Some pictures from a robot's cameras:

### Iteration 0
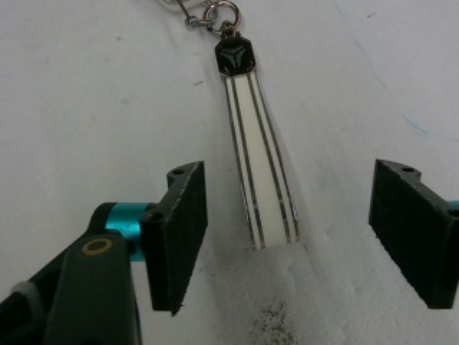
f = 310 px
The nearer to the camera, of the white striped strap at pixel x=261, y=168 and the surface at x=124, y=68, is the white striped strap at pixel x=261, y=168.

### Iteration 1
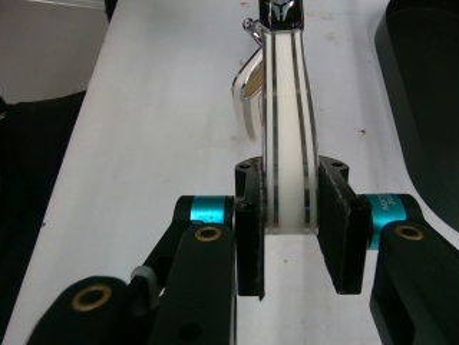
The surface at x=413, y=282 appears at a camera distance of 52 mm.
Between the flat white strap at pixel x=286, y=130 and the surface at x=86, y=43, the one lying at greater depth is the surface at x=86, y=43.

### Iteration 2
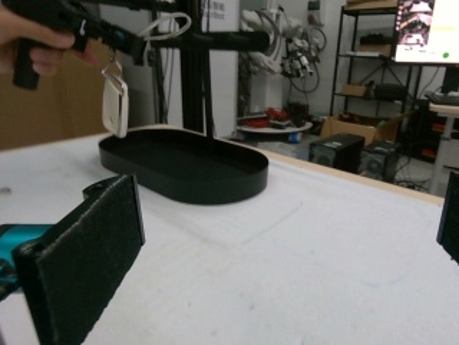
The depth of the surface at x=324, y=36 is 3081 mm.
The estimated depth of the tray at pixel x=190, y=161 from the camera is 509 mm.
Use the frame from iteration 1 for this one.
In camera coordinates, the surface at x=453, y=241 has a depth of 231 mm.
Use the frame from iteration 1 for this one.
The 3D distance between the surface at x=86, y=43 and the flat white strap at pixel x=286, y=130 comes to 1485 mm.
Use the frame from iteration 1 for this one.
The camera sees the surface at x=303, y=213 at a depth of 80 mm.
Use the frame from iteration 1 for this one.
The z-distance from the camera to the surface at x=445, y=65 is 319 mm.
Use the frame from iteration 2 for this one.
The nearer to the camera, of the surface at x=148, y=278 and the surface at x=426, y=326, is the surface at x=426, y=326.
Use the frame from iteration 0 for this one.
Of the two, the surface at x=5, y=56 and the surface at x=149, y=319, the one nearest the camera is the surface at x=149, y=319.
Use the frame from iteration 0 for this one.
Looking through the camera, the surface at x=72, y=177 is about 137 mm away.
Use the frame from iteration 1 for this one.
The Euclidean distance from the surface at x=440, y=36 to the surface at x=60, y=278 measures 445 mm.
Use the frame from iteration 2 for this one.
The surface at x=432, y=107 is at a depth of 1172 mm.
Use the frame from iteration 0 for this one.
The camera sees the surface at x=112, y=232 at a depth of 76 mm.
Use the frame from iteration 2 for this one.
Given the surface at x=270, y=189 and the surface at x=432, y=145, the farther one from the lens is the surface at x=432, y=145.
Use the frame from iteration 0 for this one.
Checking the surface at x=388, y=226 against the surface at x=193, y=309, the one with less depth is the surface at x=388, y=226.
